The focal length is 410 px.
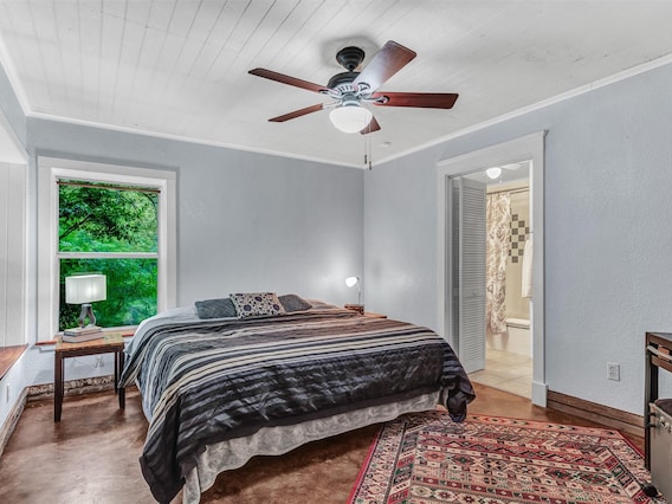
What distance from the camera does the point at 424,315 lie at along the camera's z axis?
14.3 ft

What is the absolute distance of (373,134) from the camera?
3964 mm

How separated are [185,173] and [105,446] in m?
2.51

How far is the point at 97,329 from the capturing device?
3259mm

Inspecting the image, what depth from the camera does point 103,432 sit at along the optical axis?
2727mm

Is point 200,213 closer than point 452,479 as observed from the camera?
No

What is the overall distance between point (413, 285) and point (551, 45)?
268cm

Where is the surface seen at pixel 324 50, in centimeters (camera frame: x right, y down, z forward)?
(-7, -117, 236)

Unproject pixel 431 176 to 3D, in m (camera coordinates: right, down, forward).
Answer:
(1.00, -0.79, 4.26)

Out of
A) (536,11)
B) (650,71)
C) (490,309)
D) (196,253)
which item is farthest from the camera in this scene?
(490,309)

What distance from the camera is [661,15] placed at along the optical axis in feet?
6.76

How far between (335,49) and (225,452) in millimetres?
2269

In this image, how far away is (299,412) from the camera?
2.26 m

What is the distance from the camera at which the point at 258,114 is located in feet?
11.1

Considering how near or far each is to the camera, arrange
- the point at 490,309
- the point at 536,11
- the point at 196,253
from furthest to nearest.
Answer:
1. the point at 490,309
2. the point at 196,253
3. the point at 536,11

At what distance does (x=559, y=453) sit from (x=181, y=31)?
3.22 m

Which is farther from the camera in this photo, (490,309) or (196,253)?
(490,309)

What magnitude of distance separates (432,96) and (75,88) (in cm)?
252

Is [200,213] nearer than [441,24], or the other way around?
[441,24]

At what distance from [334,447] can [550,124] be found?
2851 millimetres

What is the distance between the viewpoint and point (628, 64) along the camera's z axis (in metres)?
2.60

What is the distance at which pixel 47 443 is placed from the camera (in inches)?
101

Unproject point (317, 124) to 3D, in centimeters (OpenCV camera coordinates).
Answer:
(-17, -115, 367)
